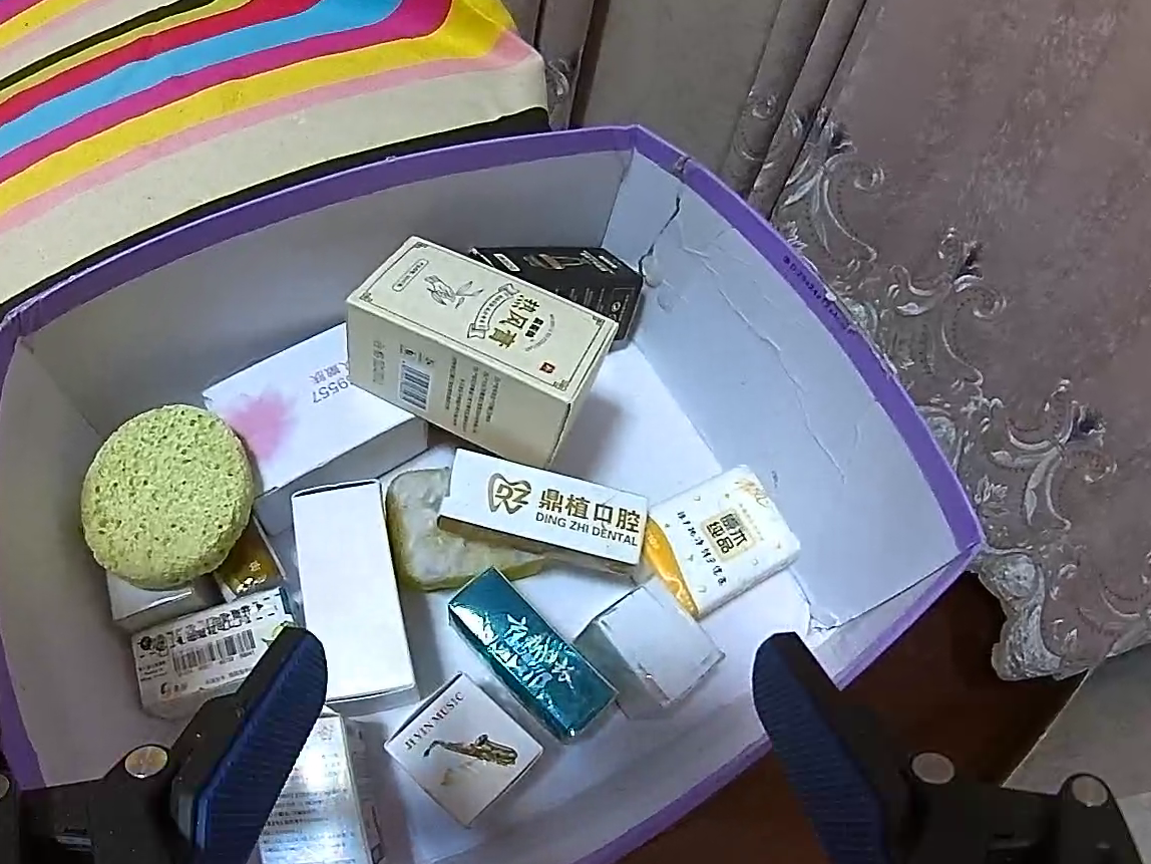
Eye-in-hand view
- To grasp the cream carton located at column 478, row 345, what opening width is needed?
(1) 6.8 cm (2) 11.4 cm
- (1)
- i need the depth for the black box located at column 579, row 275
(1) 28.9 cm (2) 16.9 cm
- (1)
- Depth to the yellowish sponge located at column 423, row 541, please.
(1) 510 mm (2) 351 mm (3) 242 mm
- (3)
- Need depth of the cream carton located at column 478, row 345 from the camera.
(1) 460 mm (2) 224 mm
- (2)
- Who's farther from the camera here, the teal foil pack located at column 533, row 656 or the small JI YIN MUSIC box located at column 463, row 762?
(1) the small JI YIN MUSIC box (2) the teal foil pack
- (2)
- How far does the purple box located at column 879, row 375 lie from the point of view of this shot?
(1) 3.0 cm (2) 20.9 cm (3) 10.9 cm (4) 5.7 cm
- (2)
